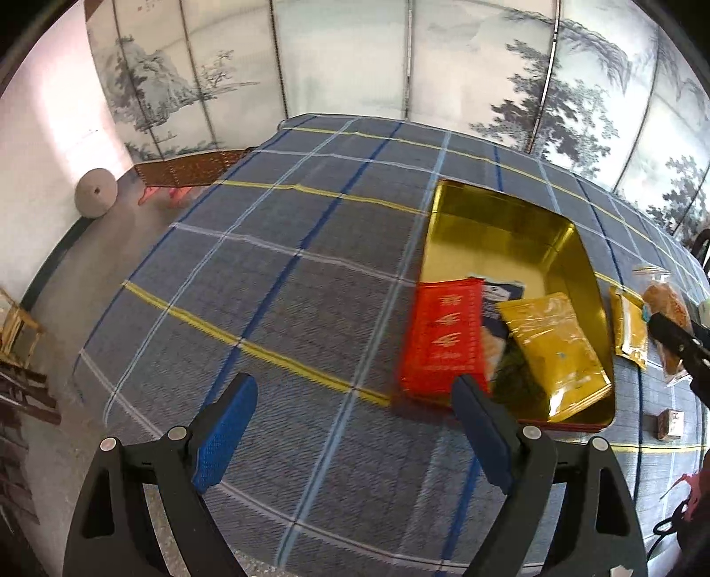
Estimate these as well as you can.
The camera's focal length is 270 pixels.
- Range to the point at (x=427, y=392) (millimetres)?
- 152 millimetres.
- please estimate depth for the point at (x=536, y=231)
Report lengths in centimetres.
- 26.2 centimetres.
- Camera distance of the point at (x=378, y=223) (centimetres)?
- 28.9 centimetres.
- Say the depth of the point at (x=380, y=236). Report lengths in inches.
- 10.9 inches.
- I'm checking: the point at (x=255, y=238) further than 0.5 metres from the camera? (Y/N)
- N.
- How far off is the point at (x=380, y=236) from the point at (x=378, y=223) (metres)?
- 0.021 metres.
